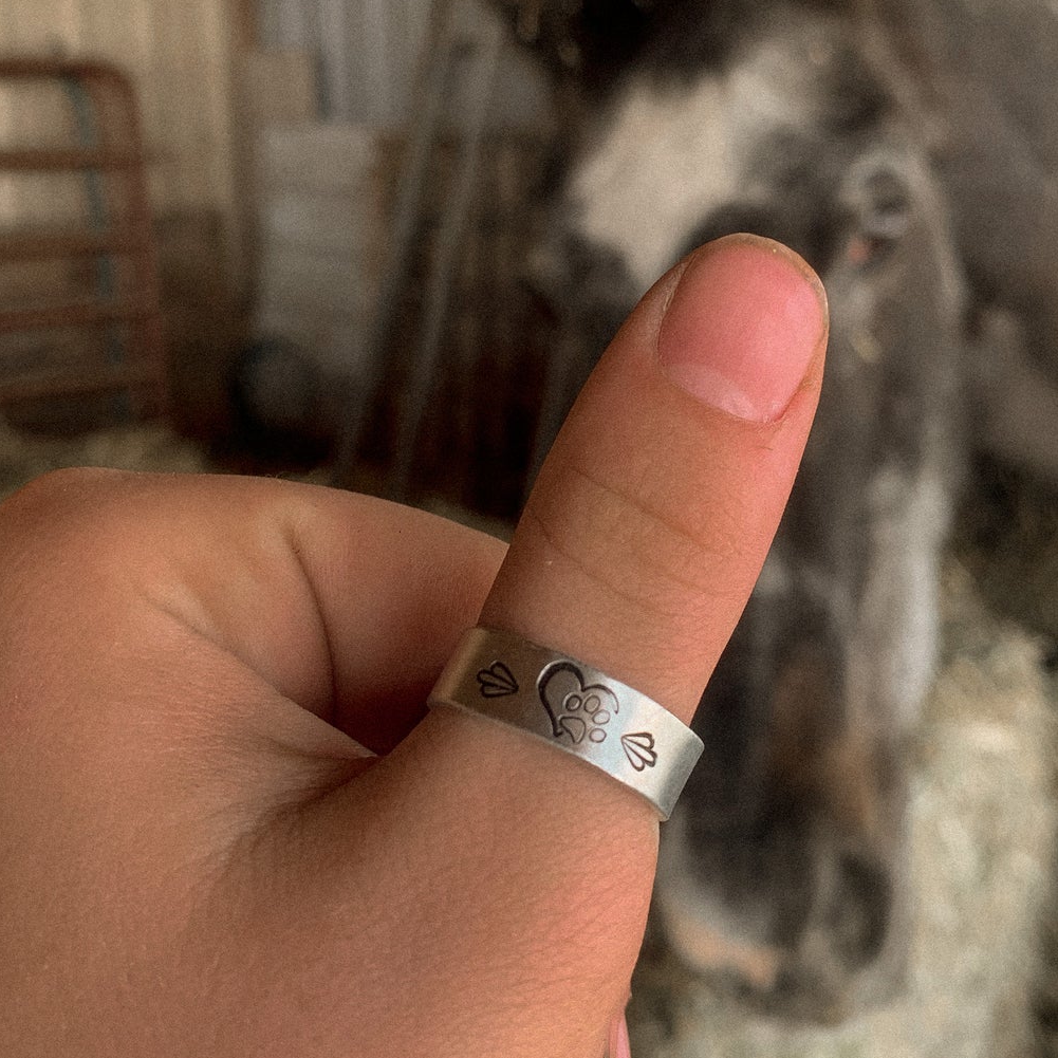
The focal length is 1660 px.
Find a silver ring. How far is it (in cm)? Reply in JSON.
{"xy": [572, 711], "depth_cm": 12.6}
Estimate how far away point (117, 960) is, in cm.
12.6
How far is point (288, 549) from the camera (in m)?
0.136
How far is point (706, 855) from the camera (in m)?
0.183
